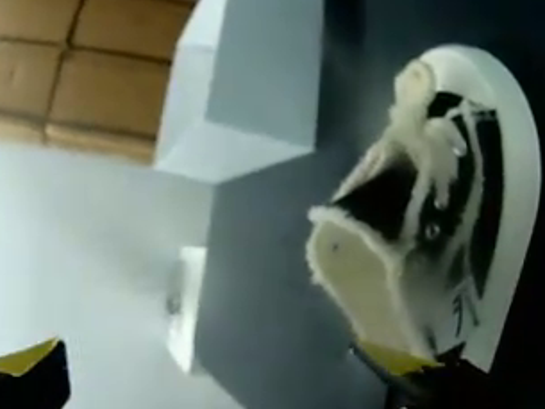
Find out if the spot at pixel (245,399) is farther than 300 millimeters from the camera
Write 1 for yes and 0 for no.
1
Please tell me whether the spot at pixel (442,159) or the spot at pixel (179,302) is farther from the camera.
The farther one is the spot at pixel (179,302).
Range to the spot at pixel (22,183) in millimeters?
About 1297 millimeters from the camera.
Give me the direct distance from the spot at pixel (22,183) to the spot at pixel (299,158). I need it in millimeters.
About 1318 millimeters.
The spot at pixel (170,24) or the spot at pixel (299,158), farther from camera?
It would be the spot at pixel (170,24).
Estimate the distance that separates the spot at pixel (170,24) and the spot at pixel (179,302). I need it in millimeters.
About 1216 millimeters apart.
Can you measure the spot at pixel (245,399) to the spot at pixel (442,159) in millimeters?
My estimate is 440 millimeters.
